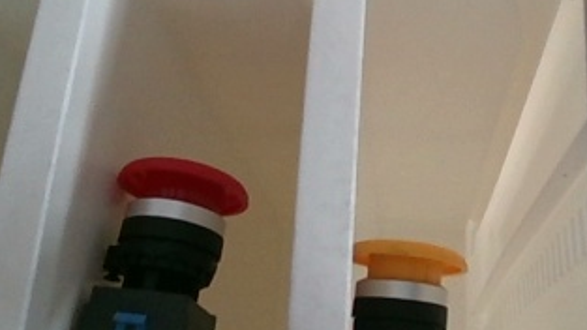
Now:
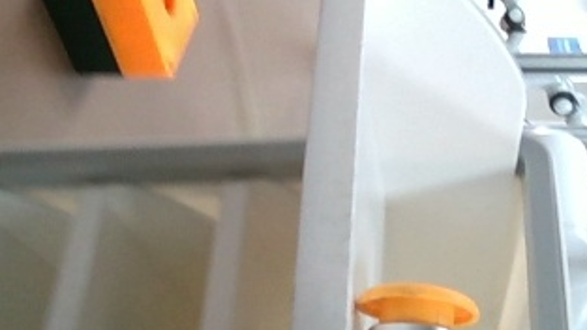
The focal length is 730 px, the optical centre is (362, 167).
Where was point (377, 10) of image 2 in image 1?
out of view
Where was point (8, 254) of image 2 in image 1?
out of view
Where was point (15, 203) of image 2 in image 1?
out of view
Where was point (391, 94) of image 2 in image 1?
out of view
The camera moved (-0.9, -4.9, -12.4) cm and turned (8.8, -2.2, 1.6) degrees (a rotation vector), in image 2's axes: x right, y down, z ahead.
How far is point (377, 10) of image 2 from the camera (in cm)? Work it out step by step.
Same point in image 1: out of view, so can't triangulate
Depth by eye ~ 23.8 cm
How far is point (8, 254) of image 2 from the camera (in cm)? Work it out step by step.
Same point in image 1: out of view, so can't triangulate
Depth by eye ~ 35.6 cm
